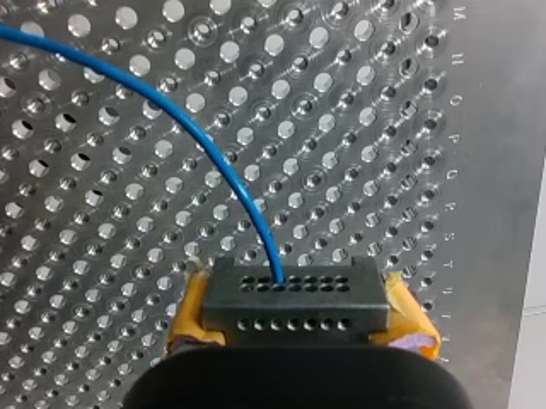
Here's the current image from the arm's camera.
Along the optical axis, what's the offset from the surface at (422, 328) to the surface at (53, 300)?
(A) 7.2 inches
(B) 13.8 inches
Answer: A
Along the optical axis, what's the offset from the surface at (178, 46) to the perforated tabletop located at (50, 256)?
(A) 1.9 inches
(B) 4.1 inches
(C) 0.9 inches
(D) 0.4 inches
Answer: A
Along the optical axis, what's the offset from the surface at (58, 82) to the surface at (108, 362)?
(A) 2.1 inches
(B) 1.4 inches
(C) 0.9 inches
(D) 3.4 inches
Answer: D
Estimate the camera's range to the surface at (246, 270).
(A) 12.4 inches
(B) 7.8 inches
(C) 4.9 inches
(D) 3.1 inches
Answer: C
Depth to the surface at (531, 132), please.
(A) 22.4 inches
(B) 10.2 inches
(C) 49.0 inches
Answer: B
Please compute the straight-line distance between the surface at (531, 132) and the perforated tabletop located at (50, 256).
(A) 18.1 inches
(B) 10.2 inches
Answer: B
